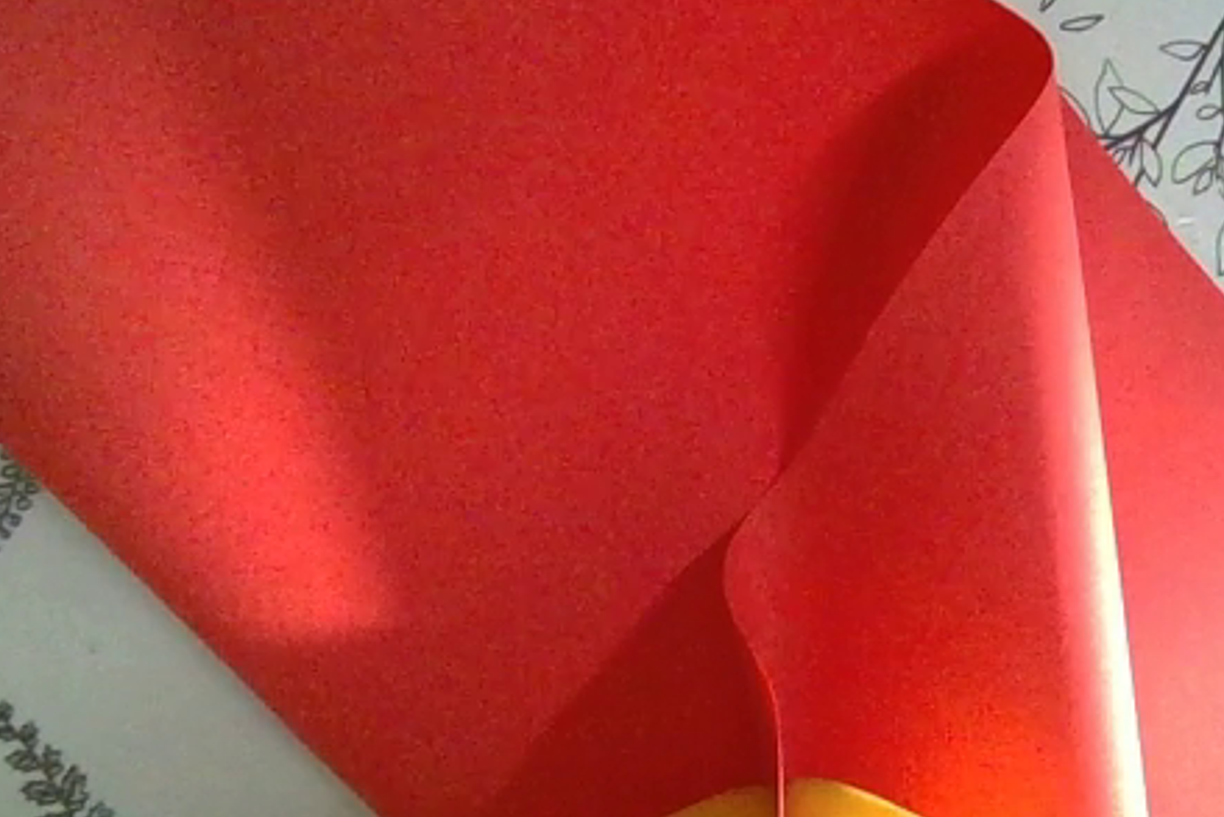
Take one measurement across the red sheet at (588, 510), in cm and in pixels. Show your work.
Actual size ~ 9.8 cm
Edge pixels: (335, 768), (1041, 50)
Size in the image = sqrt((1041 - 335)**2 + (768 - 50)**2) = 1007 px
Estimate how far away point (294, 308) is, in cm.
9.1
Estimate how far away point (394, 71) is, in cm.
9.6
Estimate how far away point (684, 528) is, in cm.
9.8
